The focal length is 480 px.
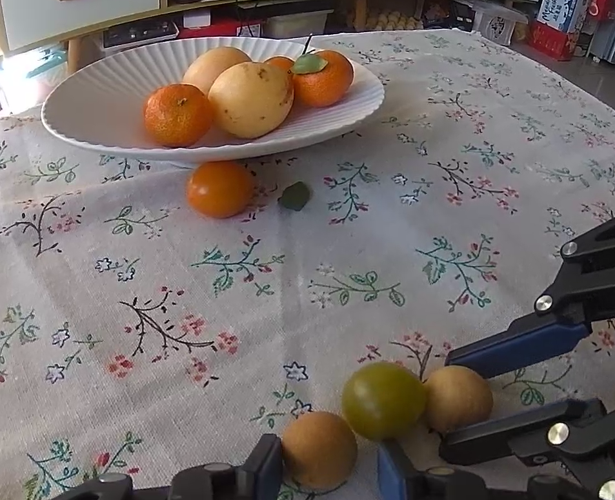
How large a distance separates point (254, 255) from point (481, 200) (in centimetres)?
14.1

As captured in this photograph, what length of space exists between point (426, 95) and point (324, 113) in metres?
0.135

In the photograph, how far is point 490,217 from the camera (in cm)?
26.4

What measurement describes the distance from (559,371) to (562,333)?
5.0 centimetres

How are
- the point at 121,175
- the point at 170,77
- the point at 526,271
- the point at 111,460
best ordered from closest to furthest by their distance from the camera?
1. the point at 111,460
2. the point at 526,271
3. the point at 121,175
4. the point at 170,77

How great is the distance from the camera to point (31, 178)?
27.4 centimetres

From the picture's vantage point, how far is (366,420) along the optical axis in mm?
152

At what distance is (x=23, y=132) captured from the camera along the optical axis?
0.987ft

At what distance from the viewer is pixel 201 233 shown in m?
0.244

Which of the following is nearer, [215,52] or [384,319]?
[384,319]

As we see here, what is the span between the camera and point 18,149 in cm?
29.3

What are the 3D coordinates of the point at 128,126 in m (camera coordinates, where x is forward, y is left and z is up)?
(0.288, 0.114, 0.082)

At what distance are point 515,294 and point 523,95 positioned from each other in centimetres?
29.7

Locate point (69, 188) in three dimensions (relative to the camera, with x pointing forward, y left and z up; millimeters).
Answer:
(265, 143, 42)

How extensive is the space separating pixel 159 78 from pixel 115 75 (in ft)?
0.109

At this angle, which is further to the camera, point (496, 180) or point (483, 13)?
point (483, 13)

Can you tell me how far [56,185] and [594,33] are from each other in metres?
2.329

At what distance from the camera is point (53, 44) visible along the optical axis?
0.957 meters

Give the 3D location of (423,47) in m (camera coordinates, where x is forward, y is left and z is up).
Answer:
(0.495, -0.124, 0.231)

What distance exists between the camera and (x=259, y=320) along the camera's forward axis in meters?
0.203

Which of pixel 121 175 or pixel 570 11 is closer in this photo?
pixel 121 175

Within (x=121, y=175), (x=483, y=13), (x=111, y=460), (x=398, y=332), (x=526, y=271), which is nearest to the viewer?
(x=111, y=460)

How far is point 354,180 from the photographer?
279mm
